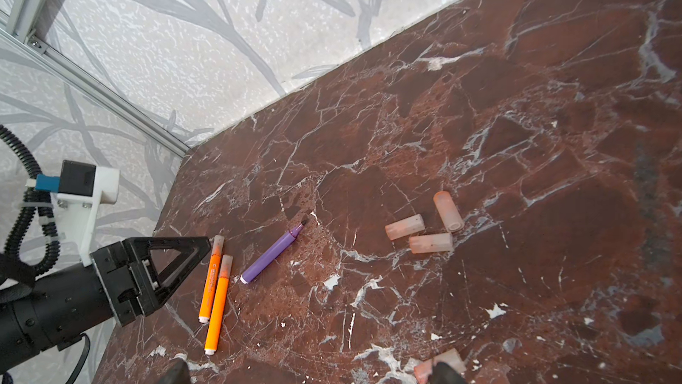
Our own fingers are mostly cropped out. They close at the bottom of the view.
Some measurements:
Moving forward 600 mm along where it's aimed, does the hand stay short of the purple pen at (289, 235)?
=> no
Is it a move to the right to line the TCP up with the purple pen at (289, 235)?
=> no
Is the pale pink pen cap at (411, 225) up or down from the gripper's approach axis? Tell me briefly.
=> Move down.
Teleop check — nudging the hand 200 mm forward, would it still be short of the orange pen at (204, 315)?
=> yes
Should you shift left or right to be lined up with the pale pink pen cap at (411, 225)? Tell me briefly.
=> I'd say right.
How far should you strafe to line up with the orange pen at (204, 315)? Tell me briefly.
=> Probably 145 mm to the left.
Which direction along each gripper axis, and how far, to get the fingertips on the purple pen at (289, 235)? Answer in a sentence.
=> It's 18 mm to the left, 114 mm down and 268 mm forward.
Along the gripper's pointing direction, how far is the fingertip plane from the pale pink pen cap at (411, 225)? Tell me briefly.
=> Roughly 185 mm ahead of the tips.
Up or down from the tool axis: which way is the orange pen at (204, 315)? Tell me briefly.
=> Move down.
